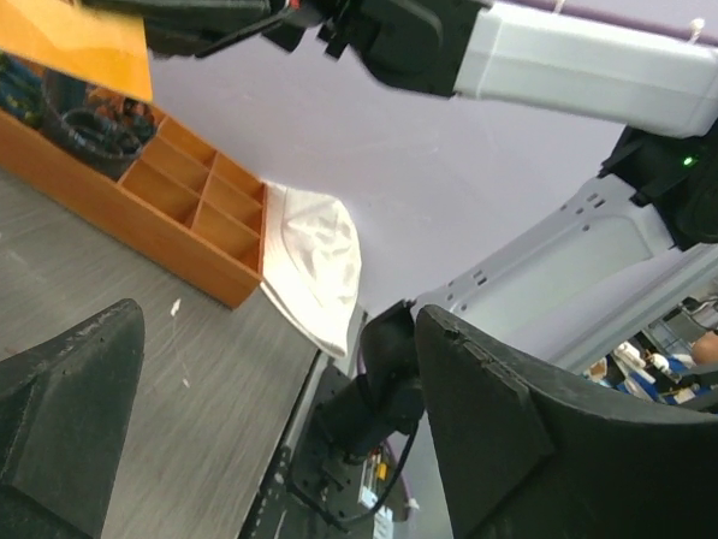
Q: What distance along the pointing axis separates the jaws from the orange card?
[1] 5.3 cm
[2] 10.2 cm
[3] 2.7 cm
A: 1
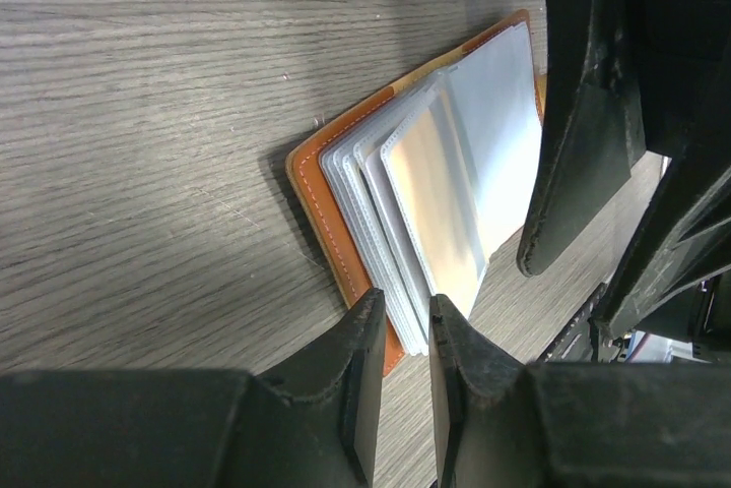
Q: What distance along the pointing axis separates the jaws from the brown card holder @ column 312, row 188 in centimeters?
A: 1.7 cm.
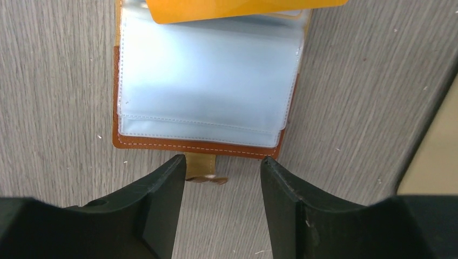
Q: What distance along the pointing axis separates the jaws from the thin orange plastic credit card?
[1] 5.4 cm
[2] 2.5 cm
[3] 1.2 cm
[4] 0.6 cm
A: 2
